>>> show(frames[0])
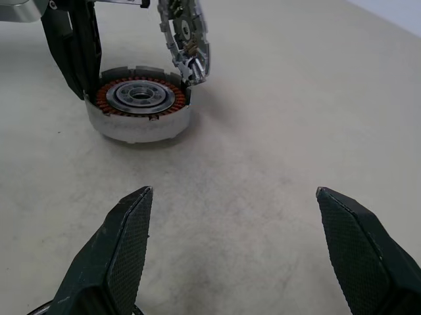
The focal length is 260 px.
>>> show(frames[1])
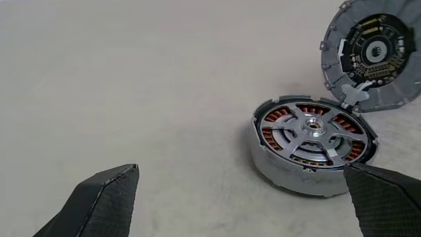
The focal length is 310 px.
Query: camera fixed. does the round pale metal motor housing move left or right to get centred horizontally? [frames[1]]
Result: Left
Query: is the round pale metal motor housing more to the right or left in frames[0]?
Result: Left
